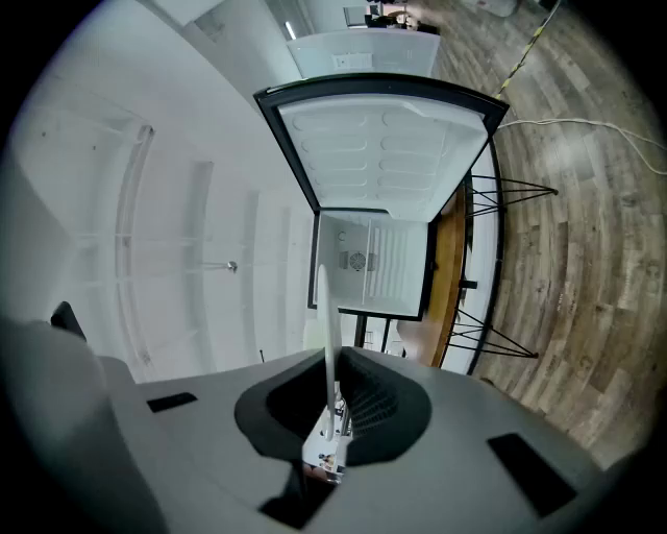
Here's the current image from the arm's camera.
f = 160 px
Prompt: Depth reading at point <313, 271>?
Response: 72.4 centimeters

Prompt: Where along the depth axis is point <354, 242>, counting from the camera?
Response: 86.7 centimeters

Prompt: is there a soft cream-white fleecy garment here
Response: no

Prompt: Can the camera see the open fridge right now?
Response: yes

